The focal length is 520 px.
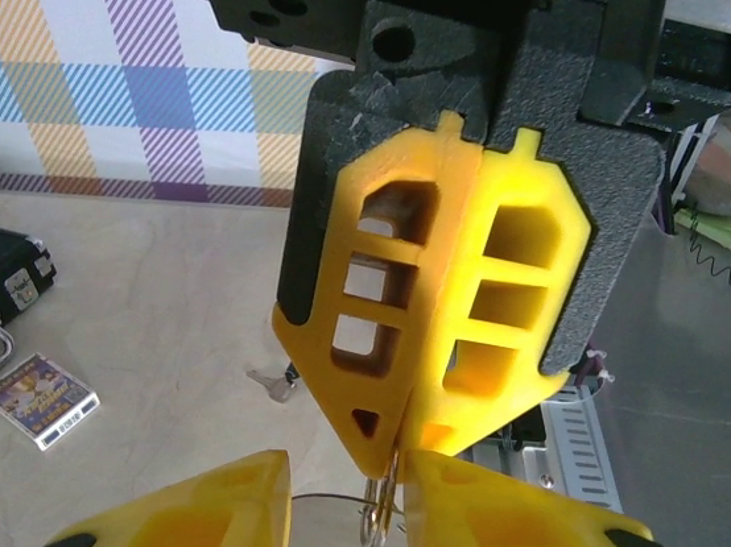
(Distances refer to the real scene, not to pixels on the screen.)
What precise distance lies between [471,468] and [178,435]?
1.357 feet

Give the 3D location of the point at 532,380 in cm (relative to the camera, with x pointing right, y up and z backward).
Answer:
(2.8, -1.8, -8.8)

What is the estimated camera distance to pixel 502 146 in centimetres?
7.5

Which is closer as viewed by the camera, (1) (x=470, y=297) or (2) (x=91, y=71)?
(1) (x=470, y=297)

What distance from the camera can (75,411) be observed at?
0.44 metres

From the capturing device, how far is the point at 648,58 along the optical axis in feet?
0.24

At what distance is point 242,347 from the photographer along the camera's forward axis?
52.0cm

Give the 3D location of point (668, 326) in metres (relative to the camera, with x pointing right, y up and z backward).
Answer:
(0.320, -0.056, -0.558)

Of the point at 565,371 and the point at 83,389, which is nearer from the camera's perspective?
the point at 565,371

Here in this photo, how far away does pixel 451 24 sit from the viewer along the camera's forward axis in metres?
0.07

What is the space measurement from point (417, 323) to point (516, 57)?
0.134 feet

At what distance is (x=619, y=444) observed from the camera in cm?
44.7

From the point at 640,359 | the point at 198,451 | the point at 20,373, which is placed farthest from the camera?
the point at 640,359

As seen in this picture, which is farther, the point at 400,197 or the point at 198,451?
the point at 198,451

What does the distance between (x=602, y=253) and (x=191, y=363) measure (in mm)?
477

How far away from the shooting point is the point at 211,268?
61.6 cm

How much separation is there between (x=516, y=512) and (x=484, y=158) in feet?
0.16

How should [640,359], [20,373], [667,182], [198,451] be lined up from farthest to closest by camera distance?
[667,182] → [640,359] → [20,373] → [198,451]

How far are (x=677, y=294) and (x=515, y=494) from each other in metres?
0.62

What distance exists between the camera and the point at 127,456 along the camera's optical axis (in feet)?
1.38

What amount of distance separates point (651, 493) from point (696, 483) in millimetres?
40

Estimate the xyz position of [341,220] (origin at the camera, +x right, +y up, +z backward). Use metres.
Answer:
(-0.004, 0.008, -0.077)

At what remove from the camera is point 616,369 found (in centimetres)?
51.1
